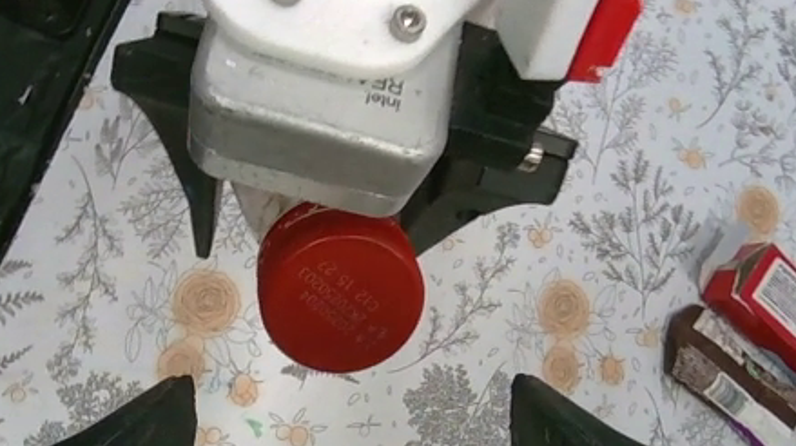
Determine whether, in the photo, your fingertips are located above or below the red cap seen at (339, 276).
The fingertips appear below the red cap seen at (339, 276) in the photo.
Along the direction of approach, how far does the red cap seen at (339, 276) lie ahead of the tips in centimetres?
Roughly 2.7 cm ahead of the tips.
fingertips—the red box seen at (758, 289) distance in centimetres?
43.0 cm in a straight line.
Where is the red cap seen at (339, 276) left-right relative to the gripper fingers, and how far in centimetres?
Should be 0.3 cm to the left.
